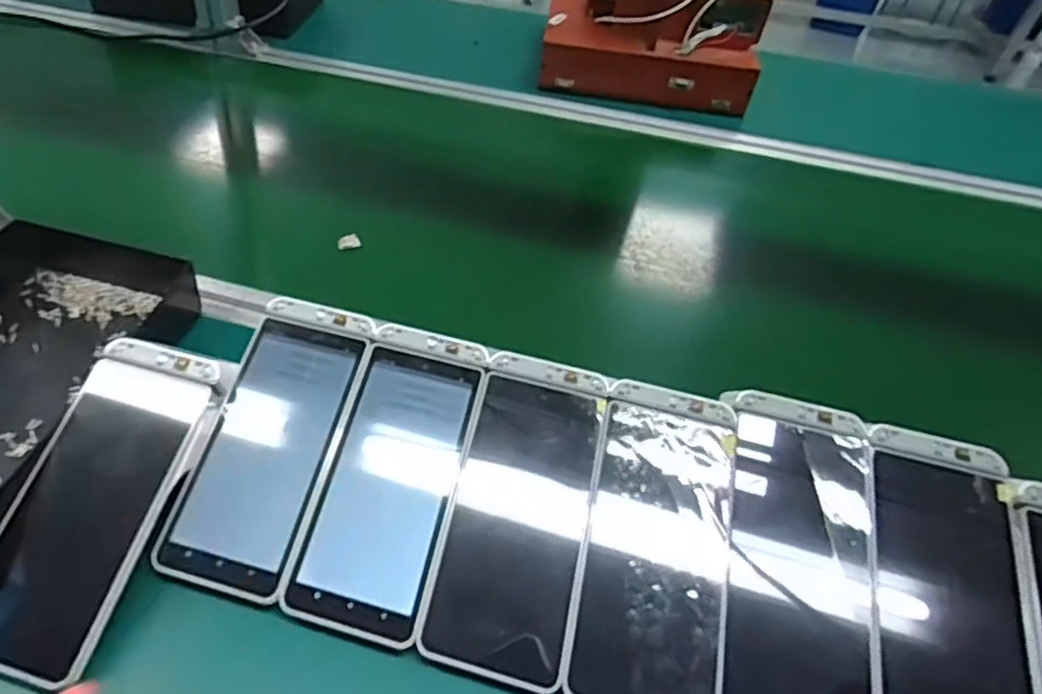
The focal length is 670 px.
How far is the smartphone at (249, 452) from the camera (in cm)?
43.2
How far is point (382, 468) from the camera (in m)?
0.41
